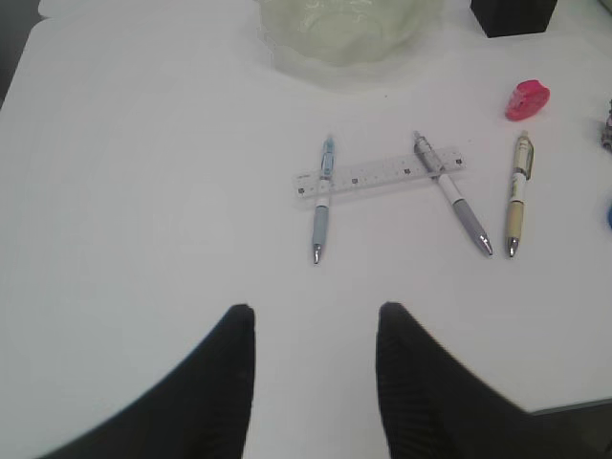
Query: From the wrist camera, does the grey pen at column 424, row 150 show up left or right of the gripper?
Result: right
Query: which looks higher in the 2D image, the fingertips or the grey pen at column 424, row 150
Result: the grey pen at column 424, row 150
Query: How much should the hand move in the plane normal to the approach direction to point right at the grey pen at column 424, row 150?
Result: right by 10.8 centimetres, then down by 3.3 centimetres
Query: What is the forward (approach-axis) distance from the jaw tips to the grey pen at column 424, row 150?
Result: 34.3 centimetres
